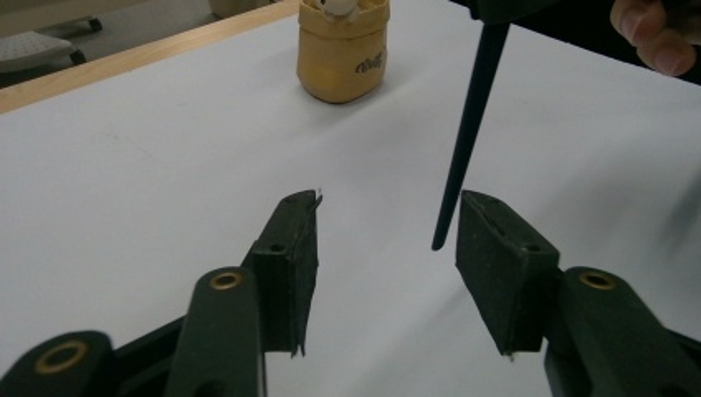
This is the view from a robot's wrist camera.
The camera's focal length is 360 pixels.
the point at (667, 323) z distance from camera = 193 mm
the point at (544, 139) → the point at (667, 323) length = 155 mm
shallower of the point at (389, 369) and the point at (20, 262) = the point at (389, 369)
